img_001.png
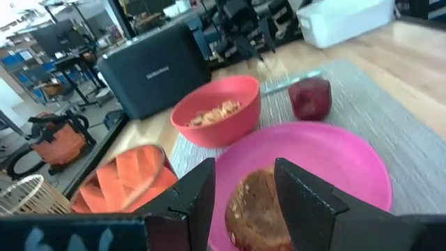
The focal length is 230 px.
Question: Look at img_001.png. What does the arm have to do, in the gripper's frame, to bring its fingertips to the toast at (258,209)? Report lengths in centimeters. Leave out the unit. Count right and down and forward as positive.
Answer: [2.3, 10.0, 9.0]

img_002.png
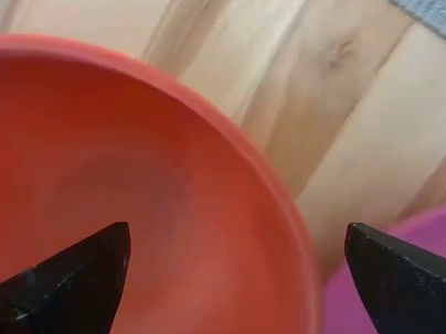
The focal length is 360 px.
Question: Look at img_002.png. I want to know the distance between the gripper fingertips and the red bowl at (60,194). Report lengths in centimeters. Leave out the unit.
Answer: 8.4

